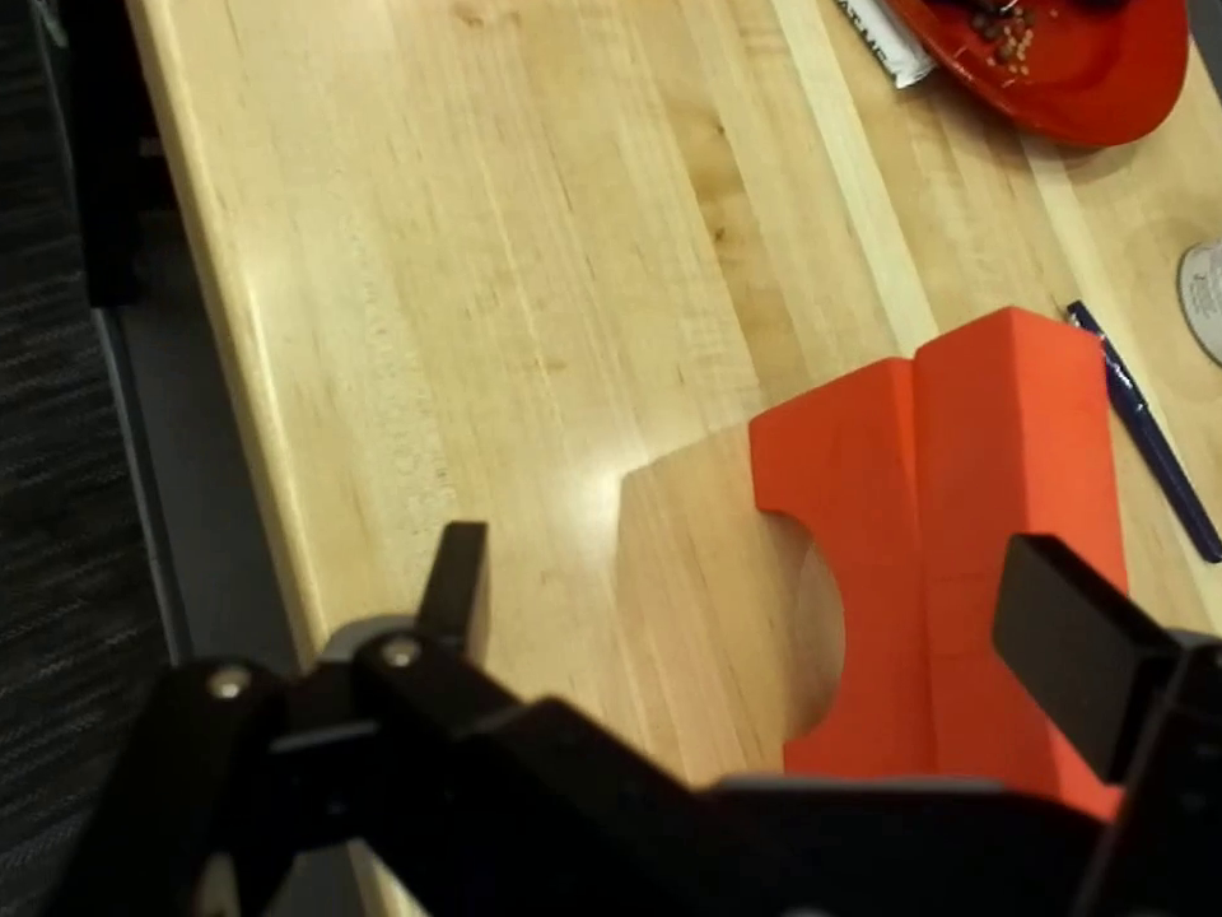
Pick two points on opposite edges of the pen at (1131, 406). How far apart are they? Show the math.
Actual size ≈ 14.0 cm
Opposite edges: (1072, 302), (1219, 562)
Apparent size = √((1219 - 1072)² + (562 - 302)²) = 299 px
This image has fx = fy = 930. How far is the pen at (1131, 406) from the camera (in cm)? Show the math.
Depth = focal length × actual size / apparent size = 930 × 14.0 / 299 = 43.5 cm
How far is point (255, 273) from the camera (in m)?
0.295
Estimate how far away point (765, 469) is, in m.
0.344
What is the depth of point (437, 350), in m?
0.313
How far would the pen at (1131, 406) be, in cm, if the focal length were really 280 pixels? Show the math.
Depth = focal length × actual size / apparent size = 280 × 14.0 / 299 = 13.1 cm
